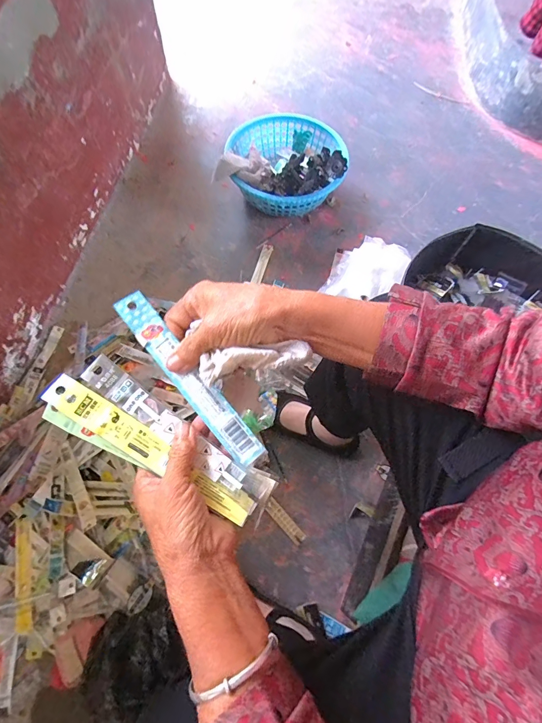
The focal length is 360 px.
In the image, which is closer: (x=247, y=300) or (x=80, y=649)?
(x=247, y=300)

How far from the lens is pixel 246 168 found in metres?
0.914

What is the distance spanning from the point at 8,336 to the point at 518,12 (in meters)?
1.766

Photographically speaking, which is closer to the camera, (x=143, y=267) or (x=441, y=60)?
(x=143, y=267)

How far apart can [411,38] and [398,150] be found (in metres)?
0.669

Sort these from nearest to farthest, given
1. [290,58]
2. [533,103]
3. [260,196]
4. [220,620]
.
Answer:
[220,620] → [260,196] → [533,103] → [290,58]

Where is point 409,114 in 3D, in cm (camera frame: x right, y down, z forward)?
(46.3, -82.7, 120.0)

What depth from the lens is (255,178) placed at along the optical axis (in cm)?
91.0

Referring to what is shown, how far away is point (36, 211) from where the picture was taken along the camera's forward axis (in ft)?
2.510

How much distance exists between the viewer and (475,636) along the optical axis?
20.9cm

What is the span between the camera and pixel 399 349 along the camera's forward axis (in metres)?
0.292

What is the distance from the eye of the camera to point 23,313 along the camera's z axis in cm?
78.3

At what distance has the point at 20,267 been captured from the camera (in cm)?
75.5

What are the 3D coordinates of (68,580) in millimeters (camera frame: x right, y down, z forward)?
(-353, 384, 627)

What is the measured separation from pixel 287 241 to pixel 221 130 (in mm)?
515

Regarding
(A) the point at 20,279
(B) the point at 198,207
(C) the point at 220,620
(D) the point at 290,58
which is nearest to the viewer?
(C) the point at 220,620

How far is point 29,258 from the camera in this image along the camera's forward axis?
0.773 m

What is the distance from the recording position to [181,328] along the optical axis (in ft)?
1.032

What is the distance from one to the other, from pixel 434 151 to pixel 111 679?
4.865ft

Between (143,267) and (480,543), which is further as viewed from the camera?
(143,267)

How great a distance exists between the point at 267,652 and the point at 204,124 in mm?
1366

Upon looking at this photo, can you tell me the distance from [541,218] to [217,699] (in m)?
1.327

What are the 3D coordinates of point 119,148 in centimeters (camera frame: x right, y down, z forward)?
(-43.5, -61.2, 102.8)
